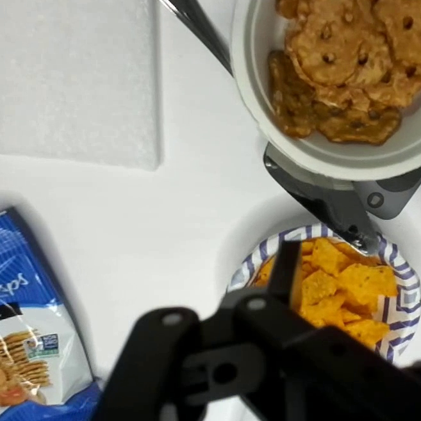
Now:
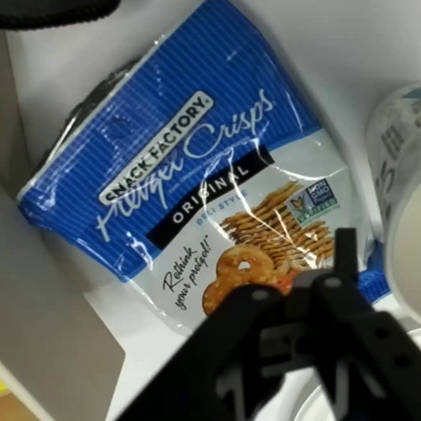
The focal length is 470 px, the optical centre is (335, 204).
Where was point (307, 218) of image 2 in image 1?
[36, 355]
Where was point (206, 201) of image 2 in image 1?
out of view
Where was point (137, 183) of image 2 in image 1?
out of view
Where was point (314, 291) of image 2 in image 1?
on the gripper
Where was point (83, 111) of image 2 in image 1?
out of view
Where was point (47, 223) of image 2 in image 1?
out of view
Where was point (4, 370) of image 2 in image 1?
out of view
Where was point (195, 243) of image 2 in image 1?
out of view
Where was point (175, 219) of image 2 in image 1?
out of view
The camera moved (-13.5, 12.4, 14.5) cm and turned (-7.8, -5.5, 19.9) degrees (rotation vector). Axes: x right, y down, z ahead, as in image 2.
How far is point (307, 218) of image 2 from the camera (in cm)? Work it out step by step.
In image 1: (36, 355)
Lens distortion: small
Corrected for the turn = (36, 355) rotated by (7.8, 5.5, -19.9) degrees = (158, 359)
Shift in x = 158 - 307 = -149 px
Pixels from centre = 158 - 335 = -177 px
Depth = (focal length * move right - pixels from centre * move ahead) / shift = (470 * (-13.5) - (-177) * 14.5) / (-149) = (-6345 - (-2566.5)) / (-149) = -3778.5 / (-149) = 25.4 cm
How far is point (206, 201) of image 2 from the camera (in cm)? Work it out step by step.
In image 1: out of view, so can't triangulate
Depth ~ 23.7 cm
